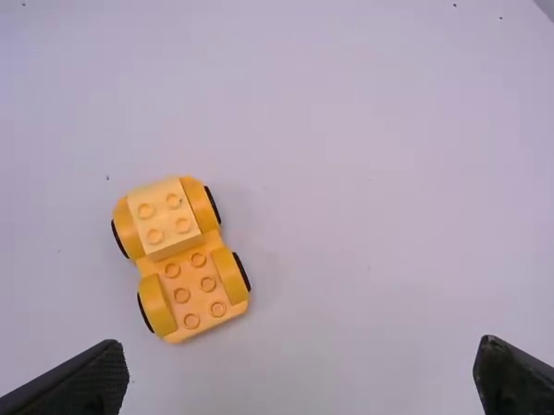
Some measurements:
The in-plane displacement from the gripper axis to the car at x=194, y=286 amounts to 0.06 metres left and 0.05 metres down.
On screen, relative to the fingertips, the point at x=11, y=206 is higher.
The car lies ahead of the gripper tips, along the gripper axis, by 0.10 metres.
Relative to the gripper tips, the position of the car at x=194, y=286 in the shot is higher.
